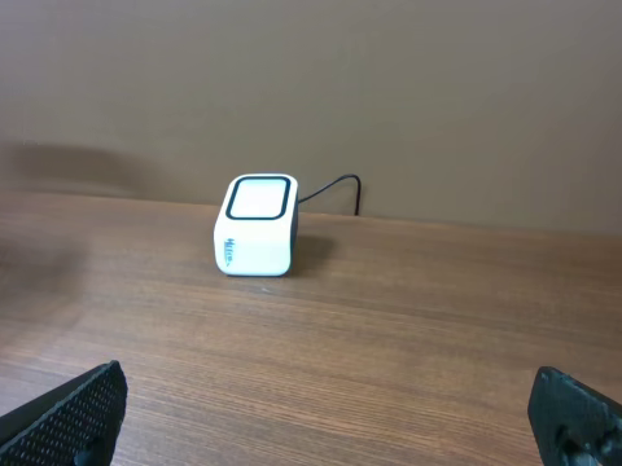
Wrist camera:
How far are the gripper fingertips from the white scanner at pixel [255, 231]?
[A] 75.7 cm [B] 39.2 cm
[B]
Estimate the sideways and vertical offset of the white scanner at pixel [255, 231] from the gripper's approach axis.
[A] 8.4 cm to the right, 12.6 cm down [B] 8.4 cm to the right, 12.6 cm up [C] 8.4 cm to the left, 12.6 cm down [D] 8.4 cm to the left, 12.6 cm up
[C]
